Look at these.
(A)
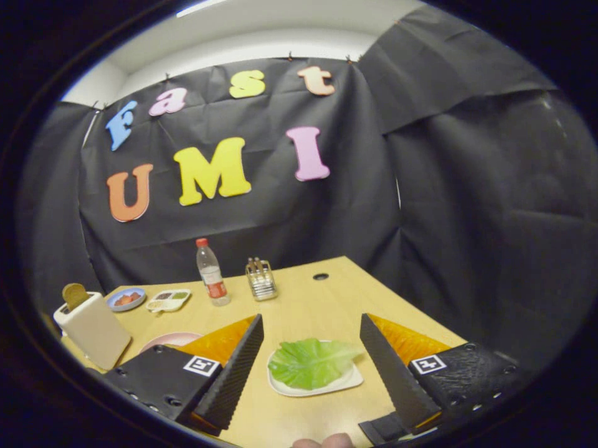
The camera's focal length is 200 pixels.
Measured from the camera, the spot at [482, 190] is 43.1 cm away.
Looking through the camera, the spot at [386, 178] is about 93.2 cm away.
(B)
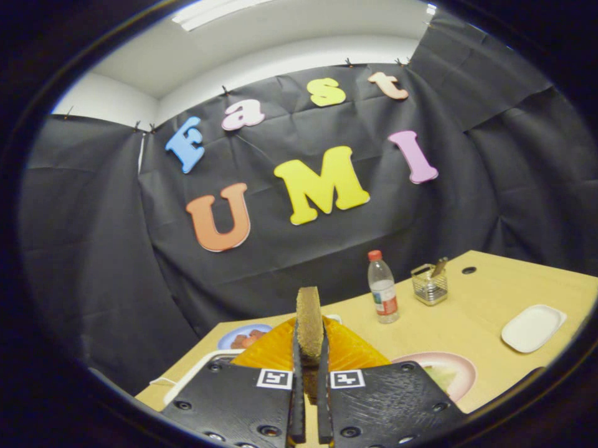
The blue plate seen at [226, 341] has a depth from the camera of 52.8 cm.
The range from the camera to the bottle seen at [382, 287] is 42.2 cm.
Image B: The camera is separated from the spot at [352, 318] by 52.1 cm.
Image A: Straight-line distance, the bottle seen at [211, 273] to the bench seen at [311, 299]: 28.5 cm.
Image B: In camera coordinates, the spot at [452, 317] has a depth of 30.8 cm.
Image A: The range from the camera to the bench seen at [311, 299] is 48.4 cm.
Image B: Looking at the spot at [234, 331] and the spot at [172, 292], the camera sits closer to the spot at [234, 331].
